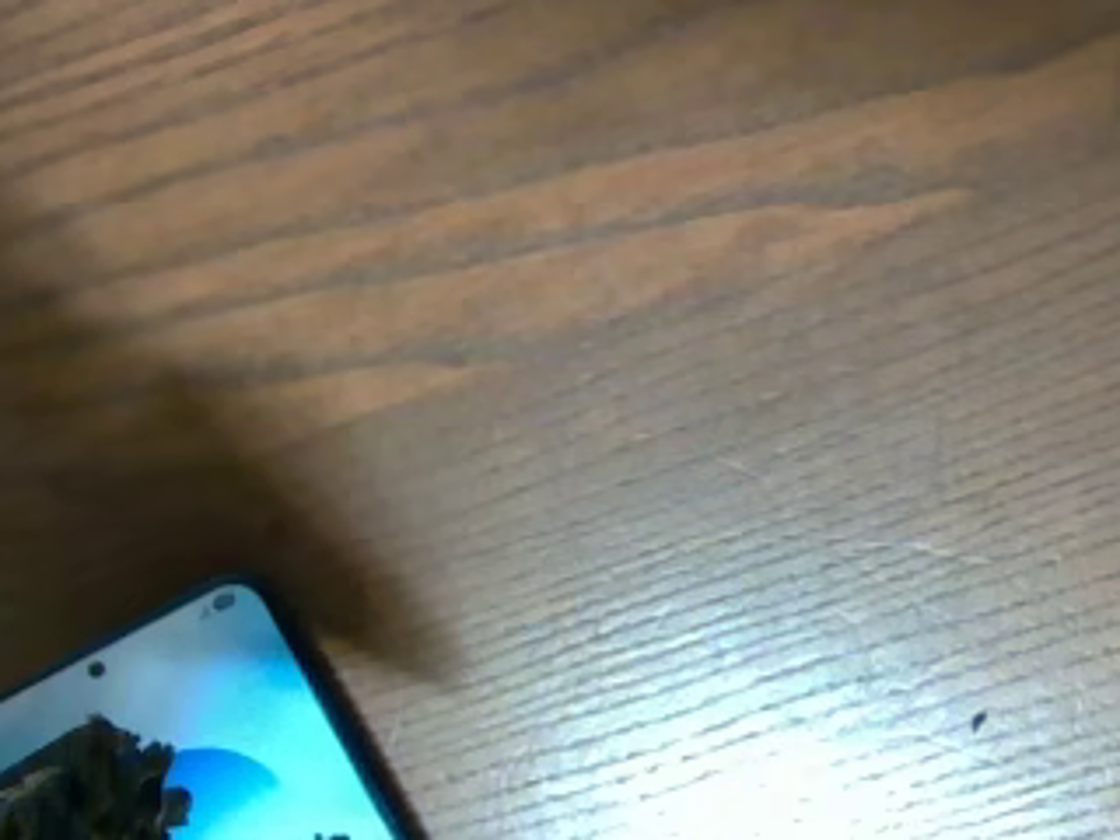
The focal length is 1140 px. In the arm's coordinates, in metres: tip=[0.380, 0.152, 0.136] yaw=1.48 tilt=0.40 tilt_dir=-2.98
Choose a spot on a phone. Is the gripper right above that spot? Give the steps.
Phone: pixel (201, 680)
Spot straight below the gripper: (748, 516)
Gap right in the picture: about -0.111 m
Gap up in the picture: about -0.034 m
Picture right, in the arm's axes = (cos(yaw), sin(yaw)) = (cos(1.48), sin(1.48)) = (0.091, 0.996)
Picture up, in the arm's axes = (-sin(yaw), cos(yaw)) = (-0.996, 0.091)
Move = gap right * picture right + gap up * picture up = -0.111 * (0.091, 0.996) + (-0.034) * (-0.996, 0.091) = (0.024, -0.114) m
New position = tip + move = (0.380, 0.152) + (0.024, -0.114) = (0.404, 0.038) m
Distance to move = sqrt(0.024^2 + (-0.114)^2) = 0.116 m
Lined up (within 0.02 m)? 0.116 >= 0.02, so no
